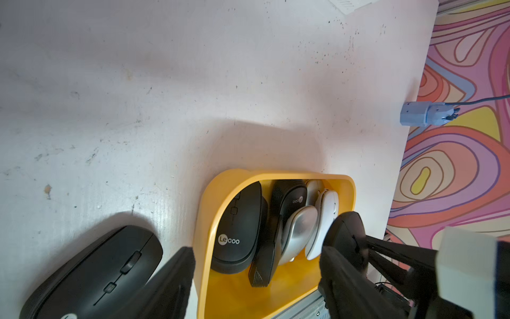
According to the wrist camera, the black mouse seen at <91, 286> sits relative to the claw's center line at 56 millimeters down.
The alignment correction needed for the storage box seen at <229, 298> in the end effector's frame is 31 millimeters left and 146 millimeters down.
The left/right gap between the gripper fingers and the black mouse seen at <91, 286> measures 126 millimeters left.
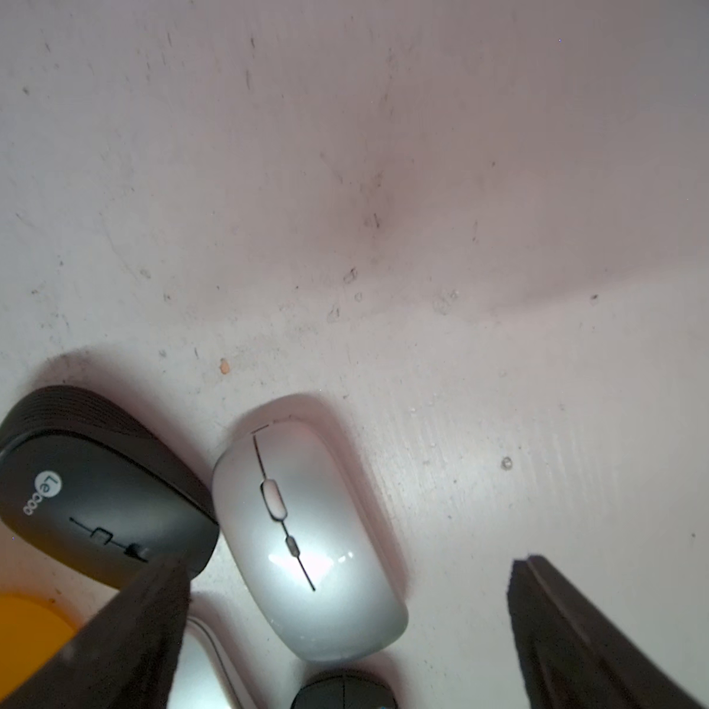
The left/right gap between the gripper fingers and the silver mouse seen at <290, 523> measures 29 millimeters left.
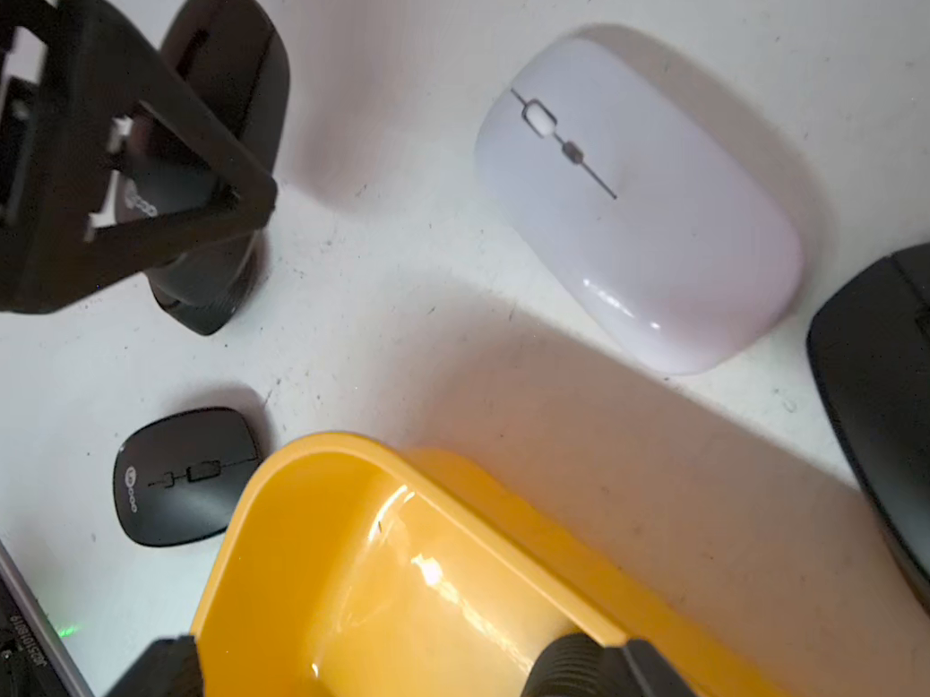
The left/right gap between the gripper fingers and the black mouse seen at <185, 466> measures 109 millimeters left.
